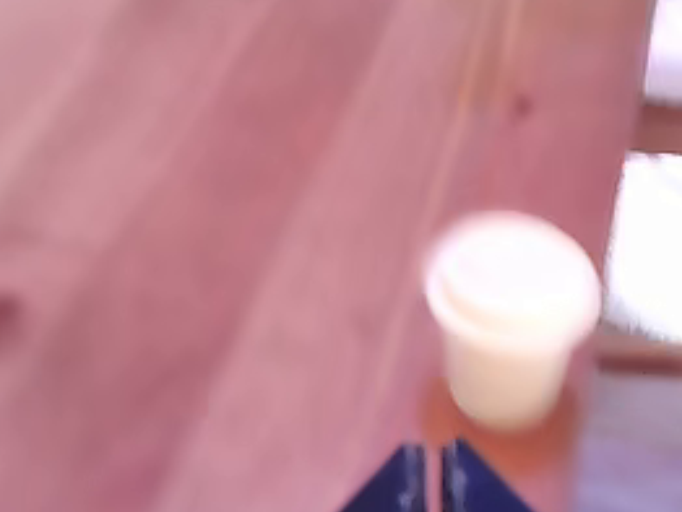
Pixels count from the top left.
- From where this photo was taken, how far away is the surface at x=108, y=445?
- 27.1 cm
- What depth would a depth sensor at the camera report for the surface at x=553, y=500?
- 25.7 cm
- quick q: the surface at x=53, y=81 farther from cam than the surface at x=430, y=432? Yes or no?
- yes
- In terms of distance from the camera, does the surface at x=610, y=27 exceed the surface at x=607, y=466? Yes or no?
- yes
- Would you say the surface at x=308, y=45 lies more than 30 cm from where the camera is? Yes or no?
- yes
- How far do you reckon the surface at x=108, y=445 is from the surface at x=53, y=81?
- 14.4 cm
